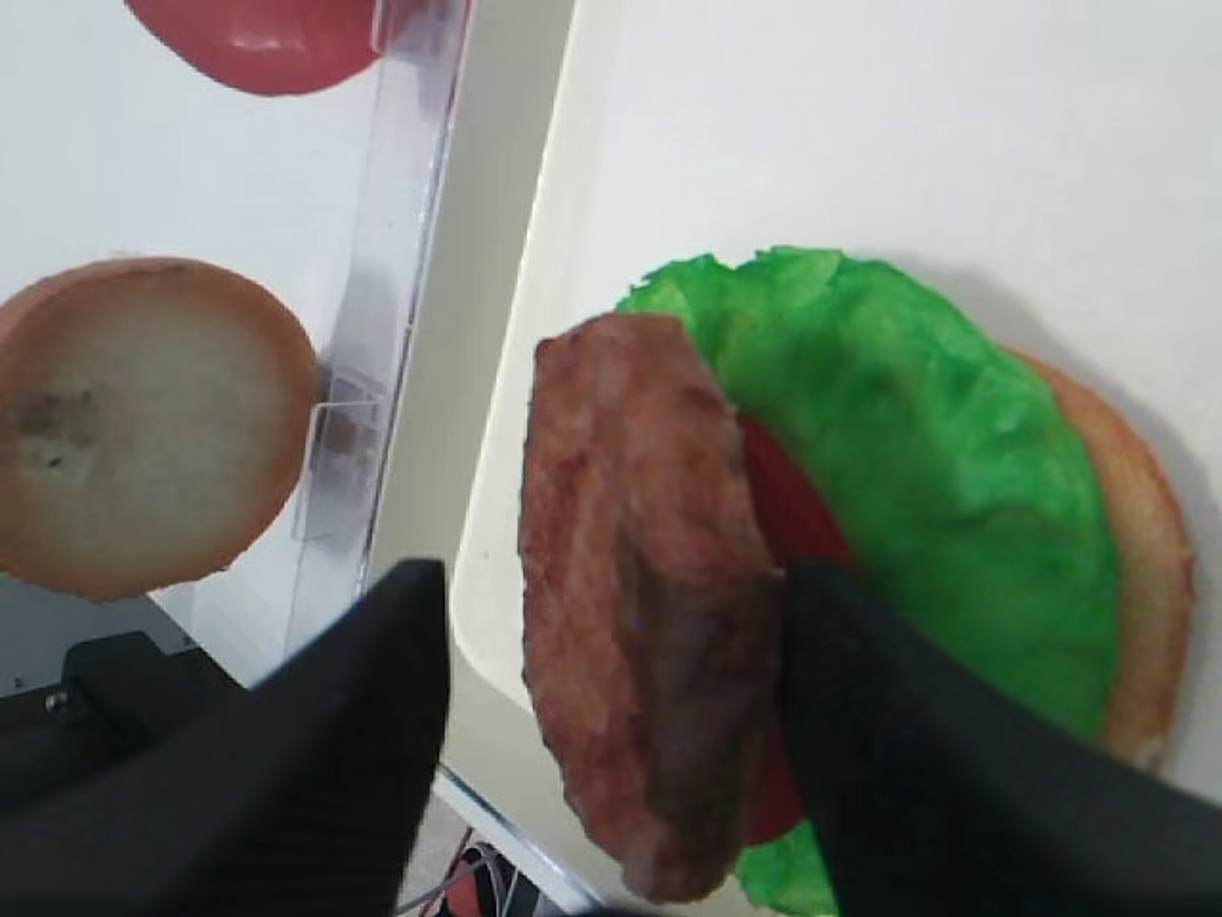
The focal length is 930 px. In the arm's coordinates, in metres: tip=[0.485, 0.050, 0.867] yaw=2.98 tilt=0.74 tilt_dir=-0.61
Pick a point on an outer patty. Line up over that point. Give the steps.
Outer patty: pixel (652, 577)
Spot straight below the gripper: (870, 531)
Gap right in the image ≈ 0.009 m, ignoring height (the point only appears left of the landing spot because of the viewpoint)
Gap up in the image ≈ 0.008 m, ignoring height (the point only appears below the landing spot because of the viewpoint)
Image right, in the arm's axes = (cos(yaw), sin(yaw)) = (cos(2.98), sin(2.98)) = (-0.987, 0.161)
Image up, in the arm's axes = (-sin(yaw), cos(yaw)) = (-0.161, -0.987)
Move = gap right × image right + gap up × image up = 0.009 × (-0.987, 0.161) + 0.008 × (-0.161, -0.987) = (-0.010, -0.006) m
Target = tip + move = (0.485, 0.050) + (-0.010, -0.006) = (0.475, 0.044) m
Distance to move = √((-0.010)² + (-0.006)²) = 0.012 m
Lined up before the move (within 0.02 m)? 0.012 < 0.02, so yes
